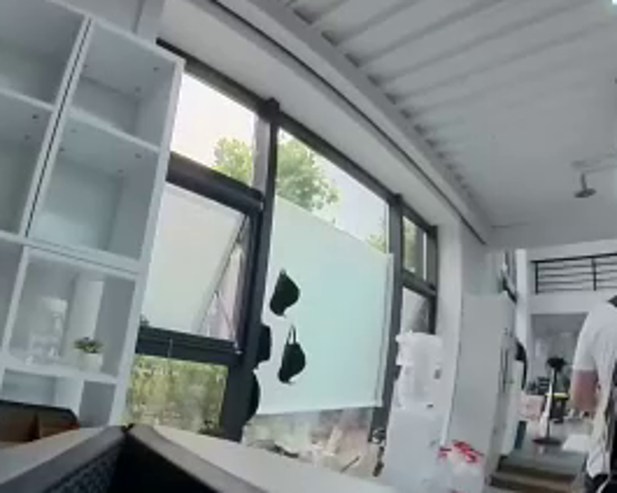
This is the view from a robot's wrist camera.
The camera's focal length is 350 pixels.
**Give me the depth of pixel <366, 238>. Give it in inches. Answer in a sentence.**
From the lens, pixel <366, 238> is about 120.4 inches away.

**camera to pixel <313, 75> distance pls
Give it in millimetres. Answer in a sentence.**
The depth of pixel <313, 75> is 2090 millimetres.

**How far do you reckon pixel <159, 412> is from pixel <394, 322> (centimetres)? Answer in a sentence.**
As the crow flies, pixel <159, 412> to pixel <394, 322> is 220.6 centimetres.

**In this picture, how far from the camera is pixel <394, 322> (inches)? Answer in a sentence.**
Pixel <394, 322> is at a depth of 124.9 inches.

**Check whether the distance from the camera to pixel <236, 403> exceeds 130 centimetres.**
yes

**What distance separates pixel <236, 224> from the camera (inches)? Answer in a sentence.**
Along the camera's viewing axis, pixel <236, 224> is 75.4 inches out.

